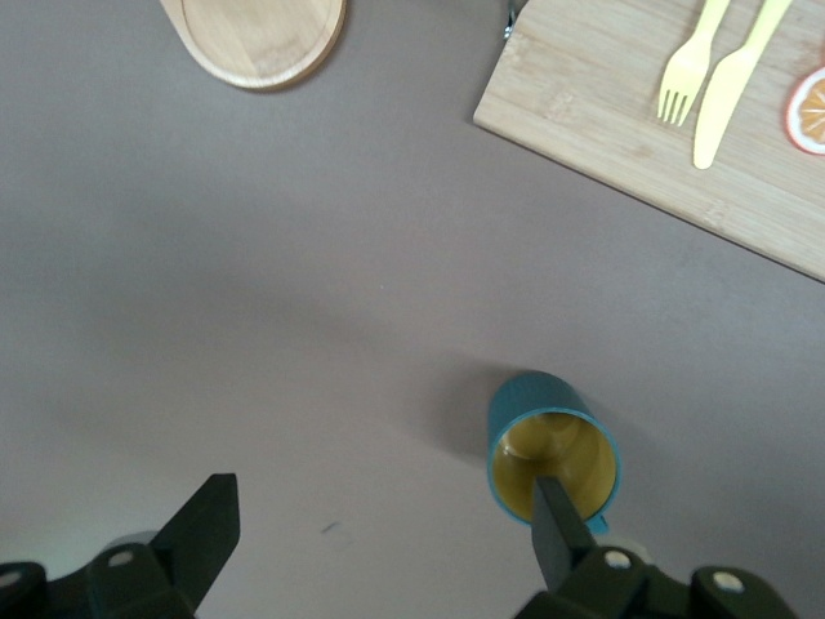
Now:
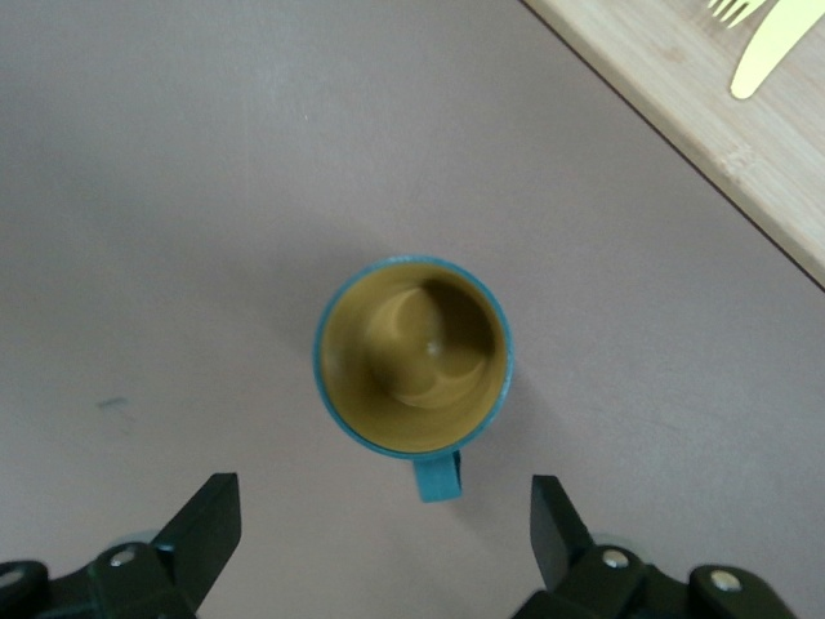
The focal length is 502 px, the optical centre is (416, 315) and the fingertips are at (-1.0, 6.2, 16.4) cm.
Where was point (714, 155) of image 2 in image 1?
[698, 216]
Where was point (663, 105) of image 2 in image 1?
[646, 192]
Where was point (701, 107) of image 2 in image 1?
[676, 184]
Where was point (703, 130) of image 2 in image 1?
[683, 201]
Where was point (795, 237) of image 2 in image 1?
[776, 254]
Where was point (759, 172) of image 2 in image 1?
[735, 217]
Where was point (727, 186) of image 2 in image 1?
[715, 232]
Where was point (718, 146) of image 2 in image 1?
[698, 208]
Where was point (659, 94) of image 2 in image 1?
[642, 185]
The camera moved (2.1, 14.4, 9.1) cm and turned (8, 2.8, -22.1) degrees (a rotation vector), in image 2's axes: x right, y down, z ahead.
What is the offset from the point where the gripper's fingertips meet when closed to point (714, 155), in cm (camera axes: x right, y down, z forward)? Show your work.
Same point in image 1: (698, 216)
Lens distortion: small
Without the rotation = (698, 216) rotated by (-8, -2.8, 22.1) degrees = (669, 392)
Disparity in y = 392 − 155 = 237 px
Pixels from centre = 392 − 315 = 77 px
Depth = (focal length × move down − pixels from centre × move ahead) / disparity = (502 × 14.4 − 77 × 9.1) / 237 = (7228.8 − 700.7) / 237 = 6528.1 / 237 = 27.5 cm
Right of the camera ≈ 16.5 cm
Down from the camera ≈ -8.9 cm
From the fingertips = (right, down, depth) − fingertips = (16.5, -8.9, 27.5) − (-1.0, 6.2, 16.4) = (17.5, -15.1, 11.1) cm
Would the fingertips close on that exact spot? no
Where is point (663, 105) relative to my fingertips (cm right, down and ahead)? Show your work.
Same point in image 1: (646, 192)
Lens distortion: small
Without the rotation = (646, 192) rotated by (-8, -2.8, 22.1) degrees = (630, 351)
Disparity in y = 351 − 105 = 246 px
Pixels from centre = 351 − 315 = 36 px
Depth = (focal length × move down − pixels from centre × move ahead) / disparity = (502 × 14.4 − 36 × 9.1) / 246 = (7228.8 − 327.6) / 246 = 6901.2 / 246 = 28.1 cm
Right of the camera ≈ 13.9 cm
Down from the camera ≈ -11.9 cm
From the fingertips = (right, down, depth) − fingertips = (13.9, -11.9, 28.1) − (-1.0, 6.2, 16.4) = (14.9, -18.1, 11.7) cm
Would the fingertips close on that exact spot? no
